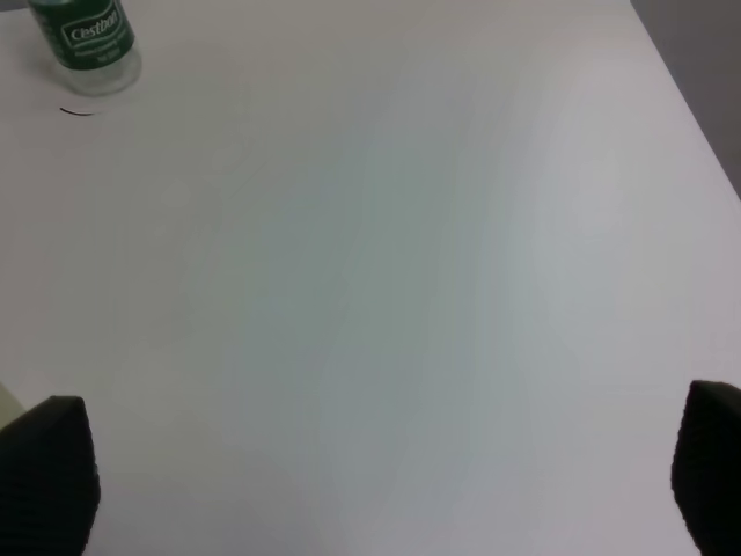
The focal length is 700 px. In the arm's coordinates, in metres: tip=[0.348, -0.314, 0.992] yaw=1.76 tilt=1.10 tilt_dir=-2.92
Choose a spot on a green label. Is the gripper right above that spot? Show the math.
Green label: at (80, 34)
Going straight down, the gripper lands: below the picture
Offset right in the picture ≈ -0.186 m
Offset up in the picture ≈ 0.355 m
Picture right, in the arm's axes = (cos(yaw), sin(yaw)) = (cos(1.76), sin(1.76)) = (-0.188, 0.982)
Picture up, in the arm's axes = (-sin(yaw), cos(yaw)) = (-0.982, -0.188)
Move = offset right × picture right + offset up × picture up = -0.186 × (-0.188, 0.982) + 0.355 × (-0.982, -0.188) = (-0.314, -0.249) m
Goal = tip + move = (0.348, -0.314) + (-0.314, -0.249) = (0.034, -0.563) m
Distance to move = √((-0.314)² + (-0.249)²) = 0.401 m
Lined up (within 0.02 m)? 0.401 ≥ 0.02, so no
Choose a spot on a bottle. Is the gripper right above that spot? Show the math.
Bottle: at (89, 73)
Going straight down, the gripper lands: below the picture
Offset right in the picture ≈ -0.192 m
Offset up in the picture ≈ 0.359 m
Picture right, in the arm's axes = (cos(yaw), sin(yaw)) = (cos(1.76), sin(1.76)) = (-0.188, 0.982)
Picture up, in the arm's axes = (-sin(yaw), cos(yaw)) = (-0.982, -0.188)
Move = offset right × picture right + offset up × picture up = -0.192 × (-0.188, 0.982) + 0.359 × (-0.982, -0.188) = (-0.316, -0.256) m
Goal = tip + move = (0.348, -0.314) + (-0.316, -0.256) = (0.032, -0.570) m
Distance to move = √((-0.316)² + (-0.256)²) = 0.407 m
Lined up (within 0.02 m)? 0.407 ≥ 0.02, so no
